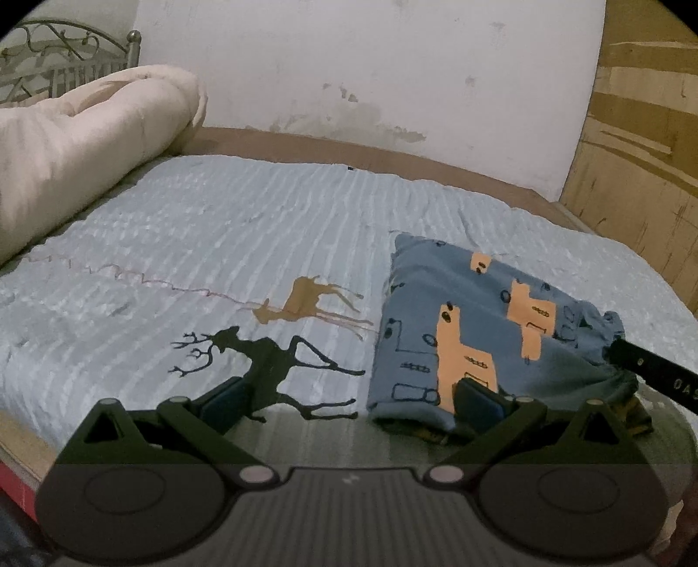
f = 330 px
What's the 3D distance the spot at (119, 74) to the spot at (230, 148)? [centimeters] Format: JSON
=> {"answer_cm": 47.0}
What's the 3D distance the spot at (487, 210) to the spot at (378, 229)? [centimeters] Format: JSON
=> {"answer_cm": 26.7}
What's the 3D distance the spot at (308, 425) to the spot at (126, 84)? [centimeters] Format: JSON
=> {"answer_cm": 92.0}
